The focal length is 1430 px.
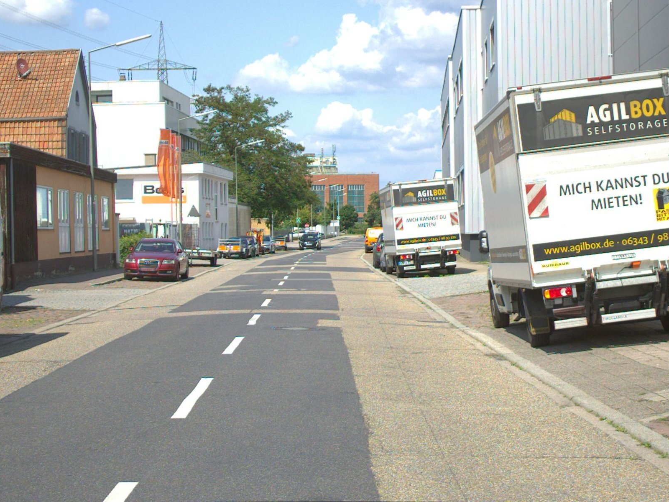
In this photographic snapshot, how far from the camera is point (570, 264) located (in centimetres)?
1724

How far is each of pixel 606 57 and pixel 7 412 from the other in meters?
40.0

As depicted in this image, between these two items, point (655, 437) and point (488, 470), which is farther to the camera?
point (655, 437)

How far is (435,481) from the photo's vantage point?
885cm

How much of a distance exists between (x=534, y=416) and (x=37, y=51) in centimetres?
6056

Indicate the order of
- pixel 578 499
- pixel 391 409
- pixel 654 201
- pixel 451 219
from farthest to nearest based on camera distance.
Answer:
pixel 451 219 → pixel 654 201 → pixel 391 409 → pixel 578 499

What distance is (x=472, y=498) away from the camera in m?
8.21

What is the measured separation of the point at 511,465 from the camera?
952cm

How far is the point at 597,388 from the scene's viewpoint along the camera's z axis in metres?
14.2

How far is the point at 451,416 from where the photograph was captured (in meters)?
12.0

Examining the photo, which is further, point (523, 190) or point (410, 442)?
point (523, 190)

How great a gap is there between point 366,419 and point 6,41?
61.6 m

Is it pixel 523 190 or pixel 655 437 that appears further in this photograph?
pixel 523 190

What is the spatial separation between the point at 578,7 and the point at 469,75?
854 inches

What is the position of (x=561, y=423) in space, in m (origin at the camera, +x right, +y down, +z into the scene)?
(1.87, 1.41, 11.82)

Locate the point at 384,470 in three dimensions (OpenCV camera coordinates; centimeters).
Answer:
(32, 140, 920)

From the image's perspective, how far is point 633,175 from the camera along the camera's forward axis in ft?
56.7

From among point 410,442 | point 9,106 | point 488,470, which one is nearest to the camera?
point 488,470

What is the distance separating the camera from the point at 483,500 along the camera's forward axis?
8.11 metres

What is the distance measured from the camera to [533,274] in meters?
18.0

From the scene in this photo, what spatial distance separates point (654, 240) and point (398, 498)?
9.74 metres

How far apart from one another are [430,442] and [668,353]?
7166 mm

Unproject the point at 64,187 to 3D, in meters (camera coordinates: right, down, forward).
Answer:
(-8.93, -2.09, 47.41)
